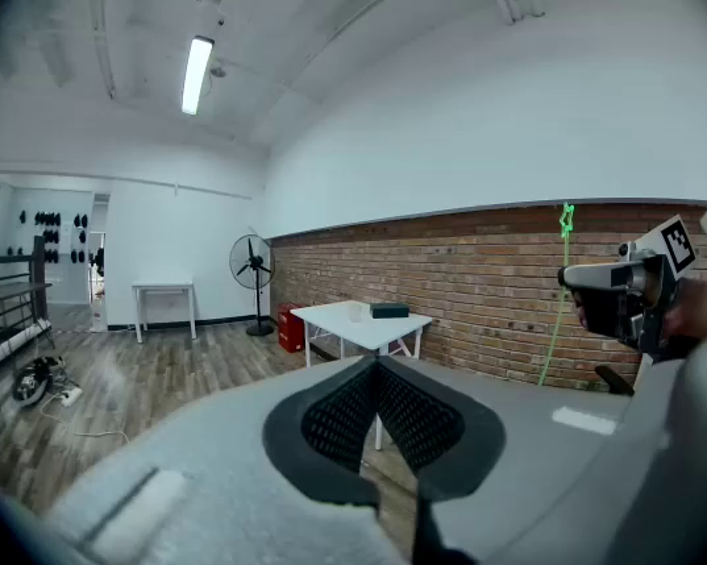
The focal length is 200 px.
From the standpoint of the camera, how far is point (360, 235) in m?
1.712

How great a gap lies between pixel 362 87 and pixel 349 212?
1295 mm

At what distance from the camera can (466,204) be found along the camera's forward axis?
0.918 m

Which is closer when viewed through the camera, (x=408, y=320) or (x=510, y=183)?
(x=510, y=183)

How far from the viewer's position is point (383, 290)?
1.550 m

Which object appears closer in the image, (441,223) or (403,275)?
(441,223)

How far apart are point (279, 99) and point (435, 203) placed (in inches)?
96.66

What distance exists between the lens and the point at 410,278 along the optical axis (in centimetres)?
136.8

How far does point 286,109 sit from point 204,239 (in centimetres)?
224.0

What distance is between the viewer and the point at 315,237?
2233 millimetres

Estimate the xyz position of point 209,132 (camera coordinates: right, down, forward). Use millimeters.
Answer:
(-2385, -2334, 2325)

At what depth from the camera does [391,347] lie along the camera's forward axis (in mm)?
1423

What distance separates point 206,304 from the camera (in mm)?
2838

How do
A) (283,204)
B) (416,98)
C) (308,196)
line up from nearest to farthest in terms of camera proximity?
(416,98)
(308,196)
(283,204)

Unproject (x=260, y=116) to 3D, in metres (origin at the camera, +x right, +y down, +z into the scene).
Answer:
(-1.394, -2.318, 2.158)

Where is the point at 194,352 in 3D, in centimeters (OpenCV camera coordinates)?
(-191.0, 86.8, 203.4)

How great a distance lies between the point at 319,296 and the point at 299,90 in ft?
7.995

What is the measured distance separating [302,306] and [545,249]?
2.456 metres

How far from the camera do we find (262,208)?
3.201m

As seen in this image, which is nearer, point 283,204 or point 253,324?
point 283,204

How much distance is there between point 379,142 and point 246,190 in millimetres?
2684

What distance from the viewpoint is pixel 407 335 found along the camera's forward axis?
1413mm

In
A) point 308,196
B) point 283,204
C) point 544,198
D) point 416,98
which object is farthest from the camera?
point 283,204
